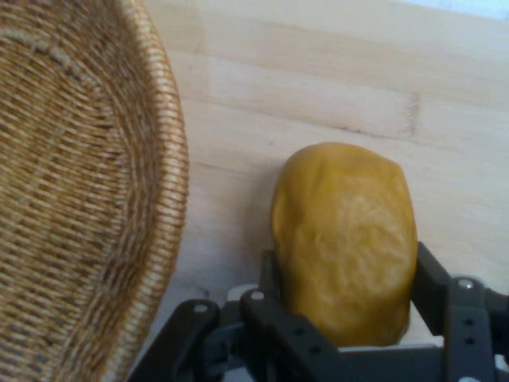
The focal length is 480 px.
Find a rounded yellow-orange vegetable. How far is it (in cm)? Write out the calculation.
Pixel: (345, 235)
Opposite edges: (275, 245), (416, 242)
Size in the image = √((416 − 275)² + (245 − 242)²) = 141 px
Real size ≈ 4.7 cm
Distance from the camera = focal length × real size ÷ size in the image = 480 × 4.7 ÷ 141 = 16.0 cm
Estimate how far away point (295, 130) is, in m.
0.241
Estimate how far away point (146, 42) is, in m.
0.172
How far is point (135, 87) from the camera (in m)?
0.224
